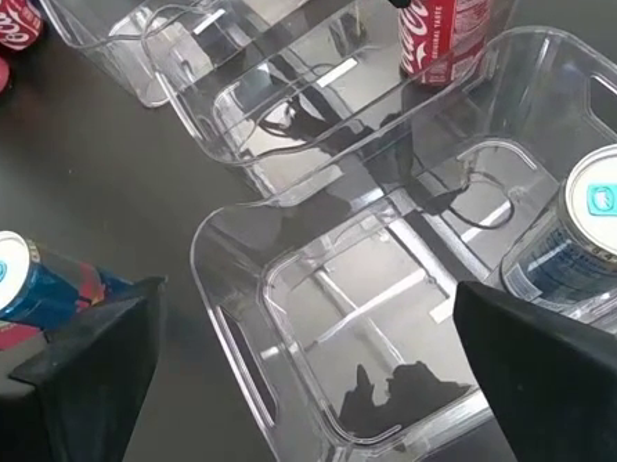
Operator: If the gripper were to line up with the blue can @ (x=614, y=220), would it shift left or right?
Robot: Should be right.
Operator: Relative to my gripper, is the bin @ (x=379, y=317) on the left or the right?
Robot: Right, as far as I can tell.
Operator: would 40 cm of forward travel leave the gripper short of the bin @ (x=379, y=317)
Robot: No.
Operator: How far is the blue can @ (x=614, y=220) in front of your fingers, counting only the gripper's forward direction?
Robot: Roughly 75 mm ahead of the tips.
